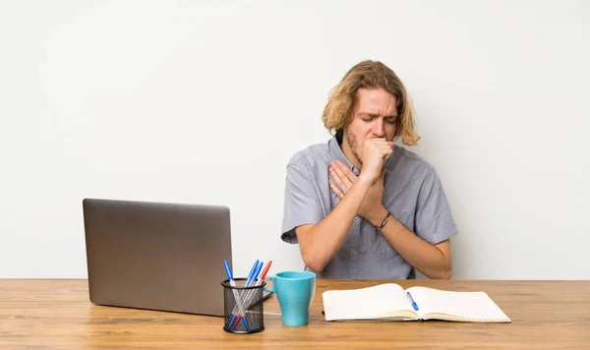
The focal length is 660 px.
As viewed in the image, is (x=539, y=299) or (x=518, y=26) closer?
(x=539, y=299)

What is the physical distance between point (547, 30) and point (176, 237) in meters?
1.83

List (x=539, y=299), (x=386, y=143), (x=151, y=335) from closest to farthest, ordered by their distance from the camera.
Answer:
1. (x=151, y=335)
2. (x=539, y=299)
3. (x=386, y=143)

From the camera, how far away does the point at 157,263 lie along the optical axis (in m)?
1.48

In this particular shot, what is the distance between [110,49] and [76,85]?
20 centimetres

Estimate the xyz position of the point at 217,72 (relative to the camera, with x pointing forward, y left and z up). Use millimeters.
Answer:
(2611, 304, 405)

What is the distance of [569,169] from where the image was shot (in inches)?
104

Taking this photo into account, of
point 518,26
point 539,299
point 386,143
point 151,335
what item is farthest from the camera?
point 518,26

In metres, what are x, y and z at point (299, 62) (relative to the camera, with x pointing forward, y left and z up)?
(2.59, -0.02, 0.44)

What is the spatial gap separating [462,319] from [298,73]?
1413 mm

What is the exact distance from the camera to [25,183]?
8.70ft

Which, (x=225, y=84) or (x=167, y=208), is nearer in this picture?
(x=167, y=208)

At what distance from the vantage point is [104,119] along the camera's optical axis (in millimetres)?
2635

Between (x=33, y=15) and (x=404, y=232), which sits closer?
(x=404, y=232)

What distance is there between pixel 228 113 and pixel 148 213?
120 centimetres

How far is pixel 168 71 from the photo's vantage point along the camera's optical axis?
8.59 feet

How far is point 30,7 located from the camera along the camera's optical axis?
8.54 feet

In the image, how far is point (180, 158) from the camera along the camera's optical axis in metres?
2.64

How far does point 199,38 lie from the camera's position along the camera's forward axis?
8.54 ft

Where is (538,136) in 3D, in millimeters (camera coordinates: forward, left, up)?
(2617, -961, 153)

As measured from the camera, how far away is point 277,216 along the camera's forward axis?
265 centimetres

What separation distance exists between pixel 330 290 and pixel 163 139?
1220 millimetres

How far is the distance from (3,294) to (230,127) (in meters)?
1.17
